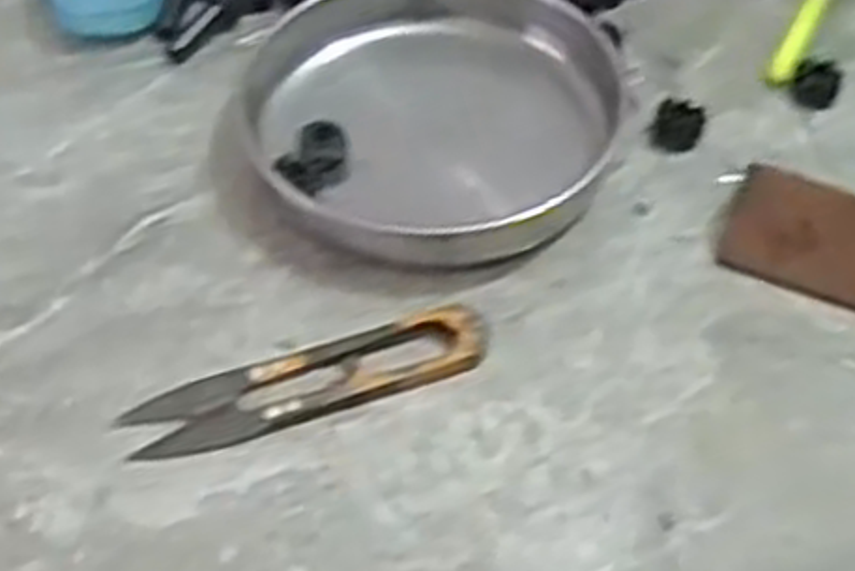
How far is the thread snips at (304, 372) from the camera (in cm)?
42.8
